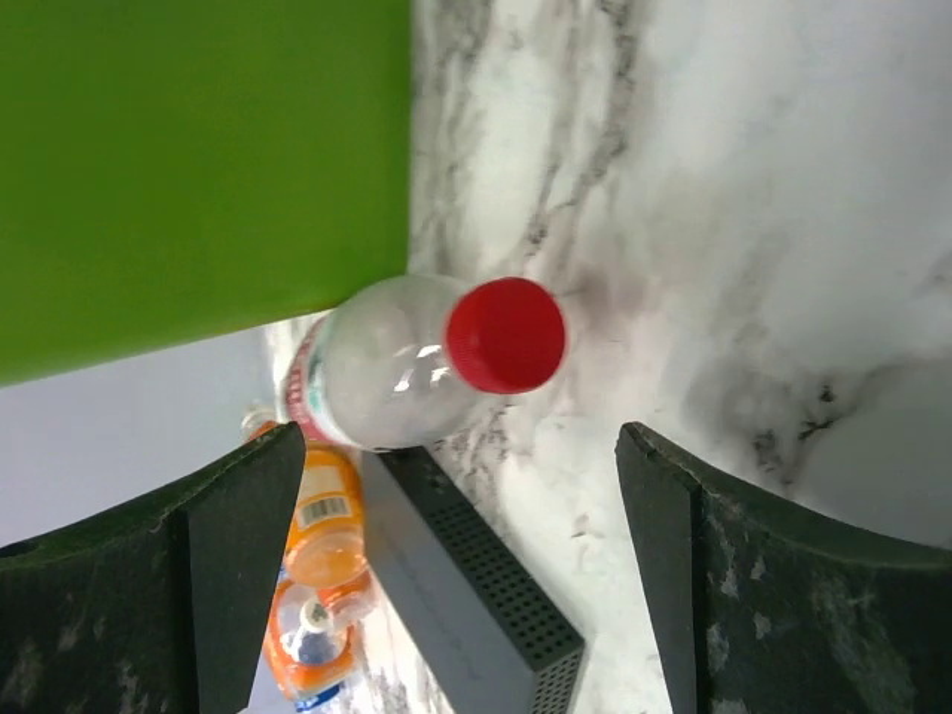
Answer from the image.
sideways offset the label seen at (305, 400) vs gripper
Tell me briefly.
0.069 metres to the left, approximately.

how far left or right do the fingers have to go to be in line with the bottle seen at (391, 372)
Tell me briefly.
Close to 0.024 metres to the left.

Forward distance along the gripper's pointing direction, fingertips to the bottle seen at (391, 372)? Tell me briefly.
About 0.043 metres along the axis.

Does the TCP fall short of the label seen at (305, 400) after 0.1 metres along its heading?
no

